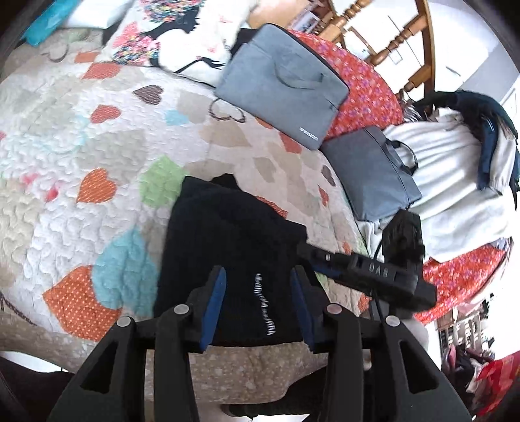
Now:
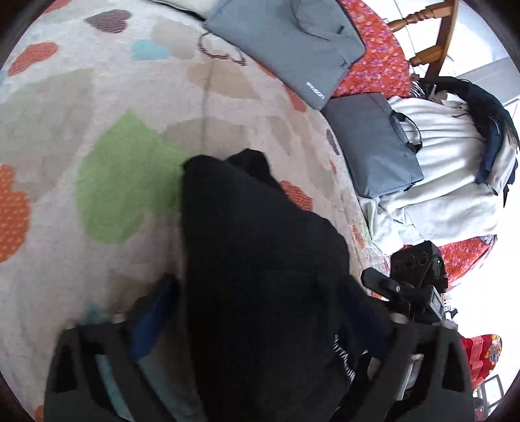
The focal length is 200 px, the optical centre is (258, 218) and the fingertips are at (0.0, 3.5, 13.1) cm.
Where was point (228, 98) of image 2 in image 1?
[224, 147]
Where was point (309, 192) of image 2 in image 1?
[285, 207]
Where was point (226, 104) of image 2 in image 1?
[222, 151]
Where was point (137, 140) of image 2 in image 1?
[169, 169]
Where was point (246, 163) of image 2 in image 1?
[222, 181]
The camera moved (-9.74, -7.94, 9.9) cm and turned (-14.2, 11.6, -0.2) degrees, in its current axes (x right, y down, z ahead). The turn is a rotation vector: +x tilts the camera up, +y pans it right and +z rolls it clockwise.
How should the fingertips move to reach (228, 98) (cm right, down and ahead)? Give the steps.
In image 1: (224, 147)
Lens distortion: large, but it has little effect on this depth
Corrected for the turn = (224, 147) rotated by (14.2, -11.6, 0.2) degrees = (172, 77)
Disparity in x = 172 − 228 = -56 px
Pixels from centre = 172 − 258 = -86 px
Depth = (focal length × move right − pixels from centre × move ahead) / disparity = (200 × (-9.74) − (-86) × 9.9) / (-56) = (-1948 − (-851.4)) / (-56) = -1096.6 / (-56) = 19.6 cm
Right of the camera ≈ -3.4 cm
Down from the camera ≈ -13.6 cm
Offset = (right, down, depth) − fingertips = (-3.4, -13.6, 19.6) − (0.0, 3.5, 13.1) = (-3.4, -17.1, 6.5) cm
Would the fingertips close on that exact spot? no
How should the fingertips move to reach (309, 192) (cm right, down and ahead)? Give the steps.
In image 1: (285, 207)
Lens distortion: small
Corrected for the turn = (285, 207) rotated by (14.2, -11.6, 0.2) degrees = (245, 156)
Disparity in x = 245 − 309 = -64 px
Pixels from centre = 245 − 258 = -13 px
Depth = (focal length × move right − pixels from centre × move ahead) / disparity = (200 × (-9.74) − (-13) × 9.9) / (-64) = (-1948 − (-128.7)) / (-64) = -1819.3 / (-64) = 28.4 cm
Right of the camera ≈ 7.4 cm
Down from the camera ≈ -3.7 cm
Offset = (right, down, depth) − fingertips = (7.4, -3.7, 28.4) − (0.0, 3.5, 13.1) = (7.4, -7.2, 15.3) cm
Would the fingertips close on that exact spot? no
